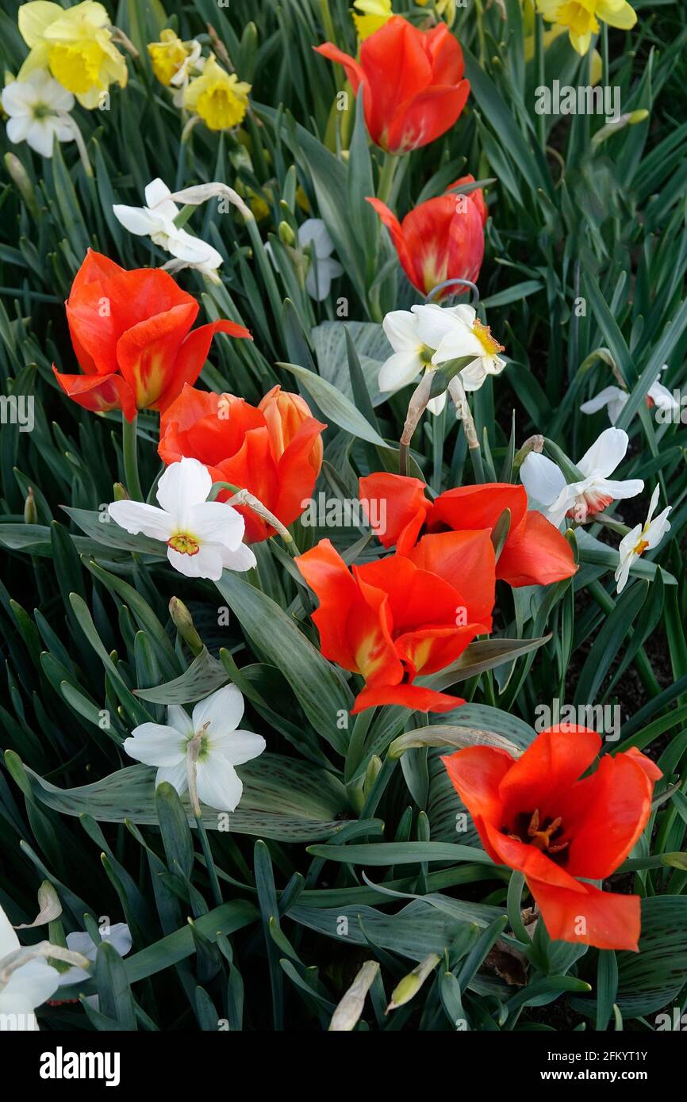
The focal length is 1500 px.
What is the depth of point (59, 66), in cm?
100.9
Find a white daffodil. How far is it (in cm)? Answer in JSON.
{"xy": [189, 523], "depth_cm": 62.1}
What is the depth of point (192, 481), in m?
0.620
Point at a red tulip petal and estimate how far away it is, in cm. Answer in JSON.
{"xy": [348, 618], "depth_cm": 60.9}
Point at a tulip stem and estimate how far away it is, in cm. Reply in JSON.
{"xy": [130, 458], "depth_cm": 75.8}
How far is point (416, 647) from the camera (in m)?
0.597
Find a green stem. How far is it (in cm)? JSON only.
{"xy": [209, 861], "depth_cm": 66.1}
